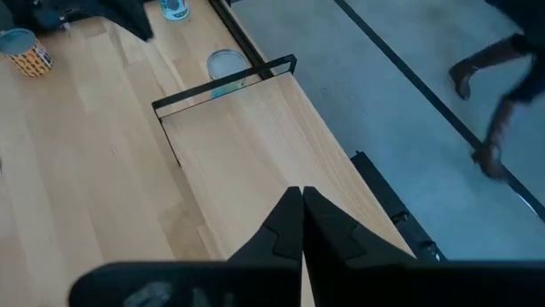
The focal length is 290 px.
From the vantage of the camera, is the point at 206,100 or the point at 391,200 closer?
the point at 206,100

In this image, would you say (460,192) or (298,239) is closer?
(298,239)

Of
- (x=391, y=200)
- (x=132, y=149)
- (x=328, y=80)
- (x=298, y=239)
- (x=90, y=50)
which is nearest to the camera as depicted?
(x=298, y=239)

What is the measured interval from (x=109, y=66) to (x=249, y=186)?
1.440 ft

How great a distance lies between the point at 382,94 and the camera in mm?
1698

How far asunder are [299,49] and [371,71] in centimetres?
46.3

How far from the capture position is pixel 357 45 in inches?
72.91

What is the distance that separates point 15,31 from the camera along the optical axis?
516mm

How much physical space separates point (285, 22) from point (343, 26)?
390 millimetres

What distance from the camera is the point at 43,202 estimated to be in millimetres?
448

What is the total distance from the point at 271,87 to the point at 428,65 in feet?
5.93

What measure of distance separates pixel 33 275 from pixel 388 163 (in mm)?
1460

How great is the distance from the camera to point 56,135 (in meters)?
0.50

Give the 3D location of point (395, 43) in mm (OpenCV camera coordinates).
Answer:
(817, -728, 1893)

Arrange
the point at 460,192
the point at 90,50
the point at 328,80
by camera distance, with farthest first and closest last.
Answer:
the point at 328,80
the point at 460,192
the point at 90,50

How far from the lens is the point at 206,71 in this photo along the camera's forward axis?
59.3 centimetres

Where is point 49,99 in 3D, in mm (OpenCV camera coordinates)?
(-421, -102, 528)

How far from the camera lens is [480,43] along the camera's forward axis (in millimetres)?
1972

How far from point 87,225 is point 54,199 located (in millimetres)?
73

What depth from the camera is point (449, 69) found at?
1.84 meters

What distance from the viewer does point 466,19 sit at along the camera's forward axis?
81.50 inches

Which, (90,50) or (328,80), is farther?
(328,80)

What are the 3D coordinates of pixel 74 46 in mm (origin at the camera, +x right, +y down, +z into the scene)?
(-416, -225, 588)
